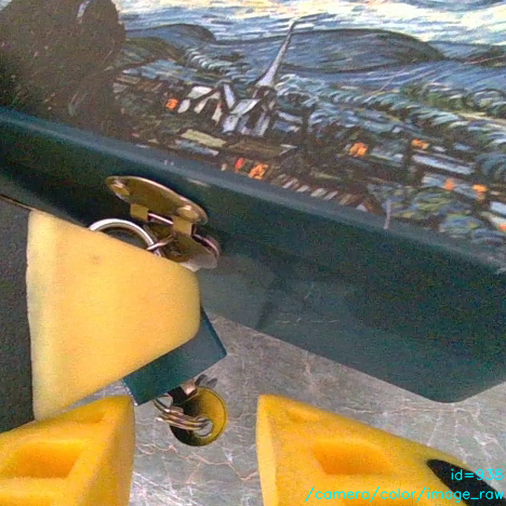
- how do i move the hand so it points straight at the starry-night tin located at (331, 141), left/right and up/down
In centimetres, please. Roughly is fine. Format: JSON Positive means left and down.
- {"left_cm": -3, "down_cm": -6}
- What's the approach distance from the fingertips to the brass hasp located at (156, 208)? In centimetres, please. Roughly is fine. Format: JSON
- {"answer_cm": 3}
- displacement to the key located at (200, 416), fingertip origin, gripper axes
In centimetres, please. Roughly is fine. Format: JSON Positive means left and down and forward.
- {"left_cm": 0, "down_cm": 2, "forward_cm": 2}
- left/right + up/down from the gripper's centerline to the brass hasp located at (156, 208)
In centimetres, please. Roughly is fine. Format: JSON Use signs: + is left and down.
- {"left_cm": 1, "down_cm": -4}
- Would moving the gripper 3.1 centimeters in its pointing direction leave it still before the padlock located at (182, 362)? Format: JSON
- {"answer": false}
